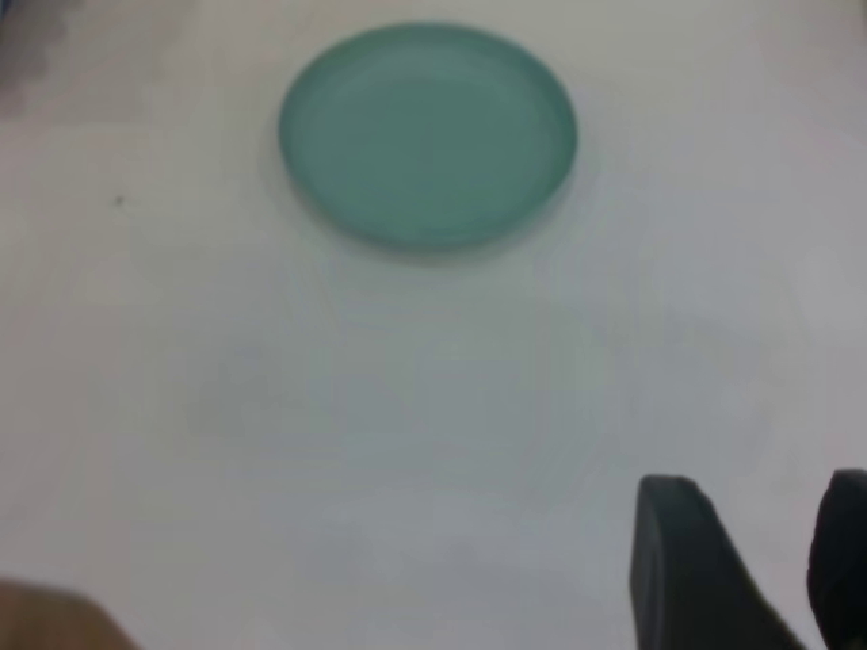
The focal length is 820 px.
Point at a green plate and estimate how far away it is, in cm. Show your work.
Location: (428, 134)
Edge pixels: (281, 135), (576, 135)
Size in pixels = 576 - 281 = 295 px
True size ≈ 20.3 cm
Distance = focal length · true size / size in pixels = 820 · 20.3 / 295 = 56.4 cm
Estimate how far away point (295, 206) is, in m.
0.549
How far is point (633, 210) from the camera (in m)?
0.552
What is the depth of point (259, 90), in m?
0.603
